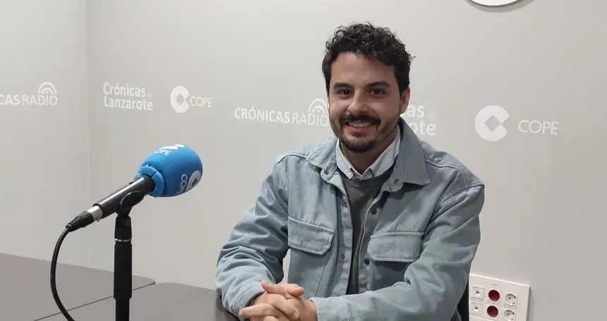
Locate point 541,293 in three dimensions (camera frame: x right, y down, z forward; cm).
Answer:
(89, 50, 217)

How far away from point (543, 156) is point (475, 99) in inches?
12.9

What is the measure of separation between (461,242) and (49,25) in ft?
8.76

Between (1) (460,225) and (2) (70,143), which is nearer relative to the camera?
(1) (460,225)

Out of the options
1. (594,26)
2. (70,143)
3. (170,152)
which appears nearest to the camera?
(170,152)

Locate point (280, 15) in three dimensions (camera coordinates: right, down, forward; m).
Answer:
(-0.10, -0.66, 2.65)

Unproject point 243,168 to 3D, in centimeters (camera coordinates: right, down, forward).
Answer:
(-29, 4, 284)

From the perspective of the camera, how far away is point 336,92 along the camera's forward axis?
5.05 ft

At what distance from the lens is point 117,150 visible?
10.8ft

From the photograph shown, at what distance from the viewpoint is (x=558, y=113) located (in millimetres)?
2062

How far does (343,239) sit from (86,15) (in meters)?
2.46

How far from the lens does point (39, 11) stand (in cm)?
312

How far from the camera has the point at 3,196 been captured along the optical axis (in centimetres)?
301

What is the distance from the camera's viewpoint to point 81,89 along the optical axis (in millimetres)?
3342

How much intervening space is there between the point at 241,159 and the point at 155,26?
861mm

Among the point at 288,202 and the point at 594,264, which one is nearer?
the point at 288,202

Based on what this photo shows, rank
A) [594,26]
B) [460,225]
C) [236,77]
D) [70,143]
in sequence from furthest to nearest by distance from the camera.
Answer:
[70,143]
[236,77]
[594,26]
[460,225]

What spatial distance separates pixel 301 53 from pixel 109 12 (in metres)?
1.27

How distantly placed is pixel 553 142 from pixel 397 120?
2.79ft

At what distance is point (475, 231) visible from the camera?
1.42m

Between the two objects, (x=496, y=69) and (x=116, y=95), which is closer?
(x=496, y=69)

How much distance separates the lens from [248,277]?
4.49ft

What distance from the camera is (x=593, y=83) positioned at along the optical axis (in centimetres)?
200
